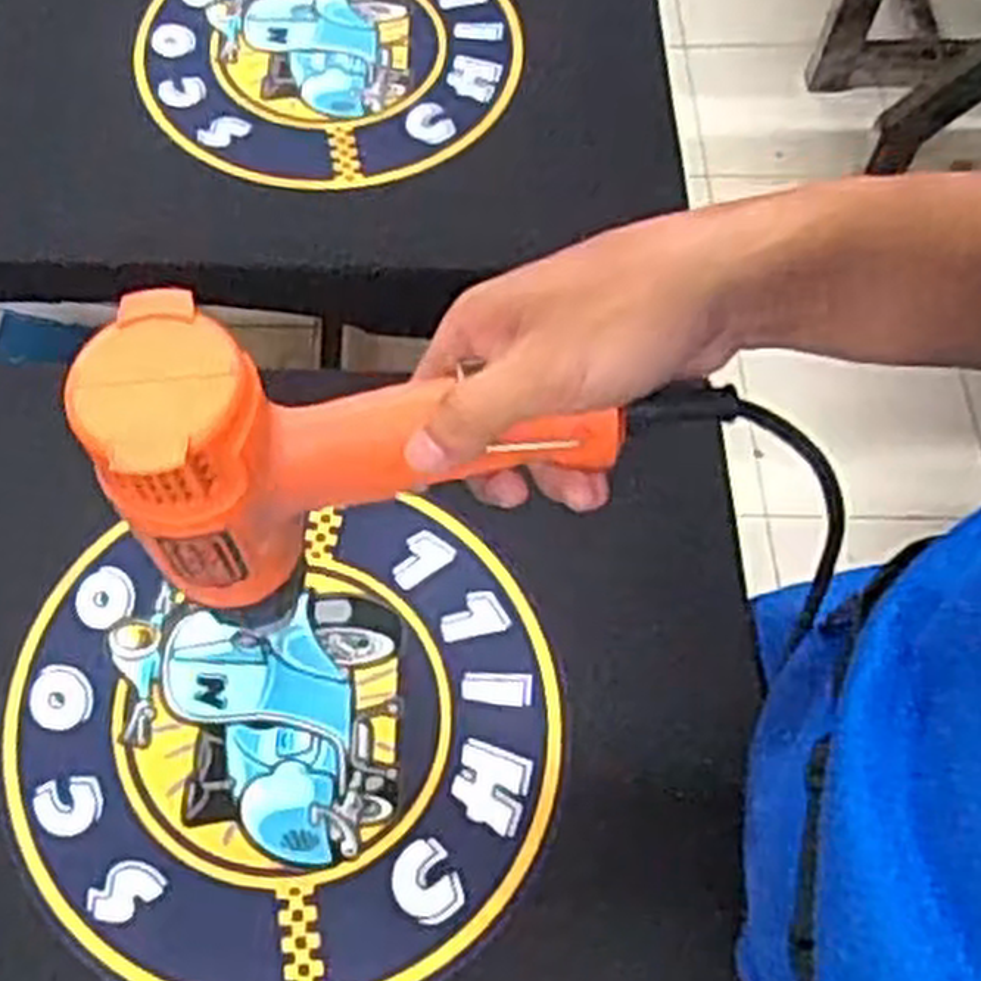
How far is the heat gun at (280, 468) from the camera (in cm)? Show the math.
Opposite edges: (98, 330), (610, 469)
Actual size ≈ 19.9 cm
Size in pixels = √((610 - 98)² + (469 - 330)²) = 531 px
Focal length ≈ 1180 px
Distance = focal length × actual size / size in pixels = 1180 × 19.9 / 531 = 44.2 cm
